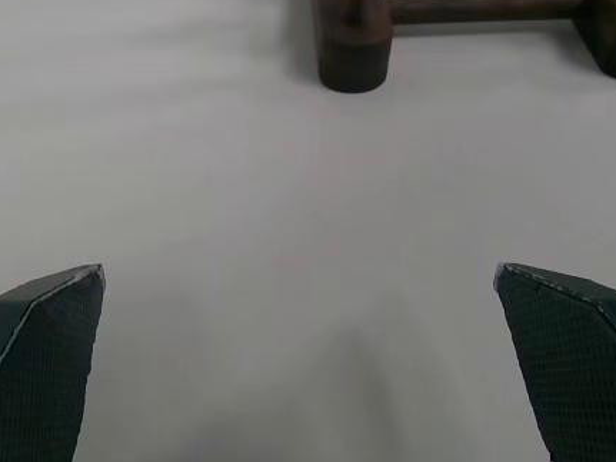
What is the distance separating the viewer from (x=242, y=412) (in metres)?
0.117

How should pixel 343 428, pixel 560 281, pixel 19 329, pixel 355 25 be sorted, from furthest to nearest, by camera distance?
pixel 355 25, pixel 343 428, pixel 560 281, pixel 19 329

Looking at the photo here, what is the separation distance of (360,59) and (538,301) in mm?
114

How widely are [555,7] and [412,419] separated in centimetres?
16.5

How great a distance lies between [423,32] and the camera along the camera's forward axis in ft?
0.708

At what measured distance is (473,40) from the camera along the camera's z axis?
8.36 inches

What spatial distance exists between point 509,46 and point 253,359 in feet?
0.500

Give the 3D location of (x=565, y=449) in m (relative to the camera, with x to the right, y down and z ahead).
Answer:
(0.037, 0.032, 0.085)

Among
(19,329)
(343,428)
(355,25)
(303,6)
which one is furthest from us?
(303,6)

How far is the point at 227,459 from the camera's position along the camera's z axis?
0.111 metres

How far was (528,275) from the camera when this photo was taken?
9.7 cm

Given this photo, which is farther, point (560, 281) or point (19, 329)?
point (560, 281)

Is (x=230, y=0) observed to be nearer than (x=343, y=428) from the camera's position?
No

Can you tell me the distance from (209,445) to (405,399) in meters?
0.041

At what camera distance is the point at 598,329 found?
7.7 centimetres

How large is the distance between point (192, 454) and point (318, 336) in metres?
0.038

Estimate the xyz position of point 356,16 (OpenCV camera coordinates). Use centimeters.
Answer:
(1.6, -7.0, 18.8)

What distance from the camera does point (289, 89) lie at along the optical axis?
0.192 meters

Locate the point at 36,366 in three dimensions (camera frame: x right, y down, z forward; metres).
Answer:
(-0.035, 0.018, 0.070)

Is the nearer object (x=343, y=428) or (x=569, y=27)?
(x=343, y=428)

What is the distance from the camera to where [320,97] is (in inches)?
7.48

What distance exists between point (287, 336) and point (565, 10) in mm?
163

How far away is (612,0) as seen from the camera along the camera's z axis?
19.7 centimetres
